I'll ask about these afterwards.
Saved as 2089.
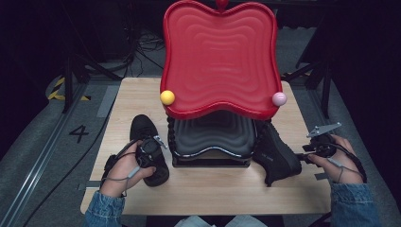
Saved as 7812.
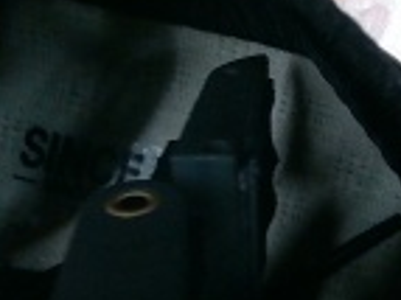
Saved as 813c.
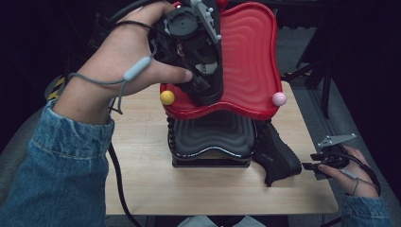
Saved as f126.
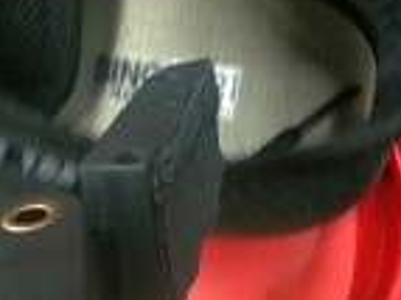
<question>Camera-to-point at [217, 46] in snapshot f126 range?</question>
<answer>About 7.7 in</answer>
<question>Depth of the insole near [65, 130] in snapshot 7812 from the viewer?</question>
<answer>About 5.7 in</answer>
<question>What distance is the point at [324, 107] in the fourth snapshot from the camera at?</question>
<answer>About 7.4 in</answer>
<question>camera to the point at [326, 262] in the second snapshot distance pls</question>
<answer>About 5.5 in</answer>
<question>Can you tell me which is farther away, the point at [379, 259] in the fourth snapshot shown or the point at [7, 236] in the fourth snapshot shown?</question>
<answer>The point at [379, 259] in the fourth snapshot shown</answer>
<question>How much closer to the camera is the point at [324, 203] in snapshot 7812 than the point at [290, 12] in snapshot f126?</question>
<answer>1.9 in</answer>
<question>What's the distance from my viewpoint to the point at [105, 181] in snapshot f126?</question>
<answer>About 3.2 in</answer>
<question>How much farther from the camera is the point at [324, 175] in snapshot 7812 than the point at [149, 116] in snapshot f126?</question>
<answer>1.8 in</answer>
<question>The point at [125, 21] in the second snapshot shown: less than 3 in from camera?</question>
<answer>No</answer>
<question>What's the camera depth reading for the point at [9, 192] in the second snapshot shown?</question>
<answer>About 5.7 in</answer>
